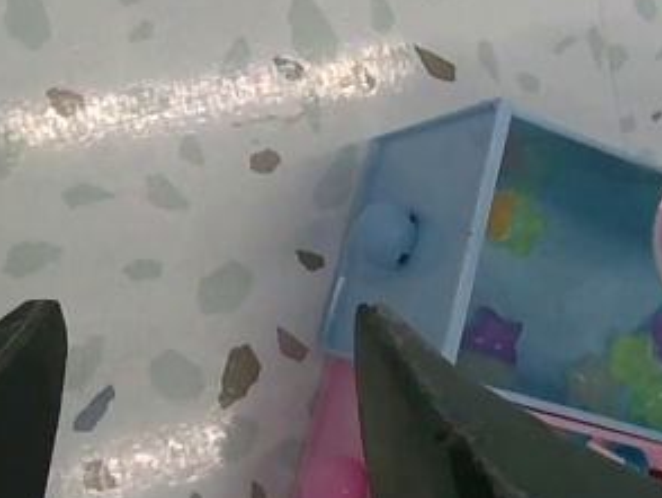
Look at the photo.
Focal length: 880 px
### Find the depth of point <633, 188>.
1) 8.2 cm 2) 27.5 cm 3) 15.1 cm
2

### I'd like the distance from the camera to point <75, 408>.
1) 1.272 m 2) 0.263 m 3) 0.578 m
2

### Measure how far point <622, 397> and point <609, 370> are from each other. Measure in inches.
0.4 in

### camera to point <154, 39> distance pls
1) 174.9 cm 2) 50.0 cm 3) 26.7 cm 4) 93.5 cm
3

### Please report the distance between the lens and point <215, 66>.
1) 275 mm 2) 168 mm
1

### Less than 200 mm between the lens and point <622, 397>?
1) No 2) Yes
1

